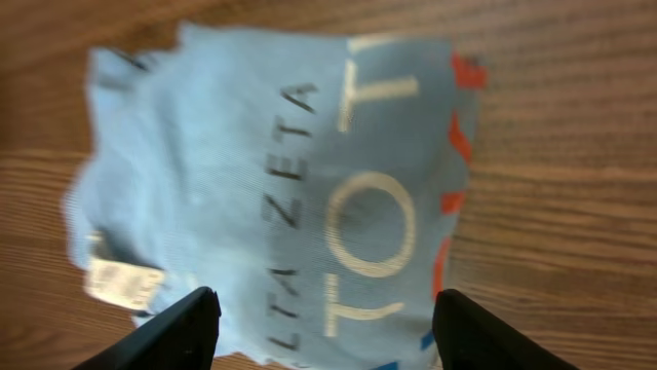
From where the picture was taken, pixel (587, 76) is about 15 centimeters away.
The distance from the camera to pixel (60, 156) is 24 centimeters.
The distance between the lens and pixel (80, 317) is 28 centimeters.
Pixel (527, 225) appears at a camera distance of 17 centimeters.
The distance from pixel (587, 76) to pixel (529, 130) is 3 centimeters.
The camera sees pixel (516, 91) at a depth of 16 centimeters.
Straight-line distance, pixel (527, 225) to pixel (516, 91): 7 centimeters.
